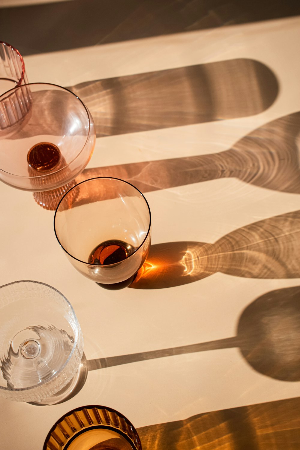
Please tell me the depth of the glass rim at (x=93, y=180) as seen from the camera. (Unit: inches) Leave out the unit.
24.2
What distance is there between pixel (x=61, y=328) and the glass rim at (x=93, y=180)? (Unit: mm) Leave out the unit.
143
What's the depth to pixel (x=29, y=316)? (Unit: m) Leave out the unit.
0.629
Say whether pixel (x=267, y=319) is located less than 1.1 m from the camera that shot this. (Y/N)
Y
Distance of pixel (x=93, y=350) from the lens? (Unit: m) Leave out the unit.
0.622
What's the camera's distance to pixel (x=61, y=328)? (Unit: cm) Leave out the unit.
62.6
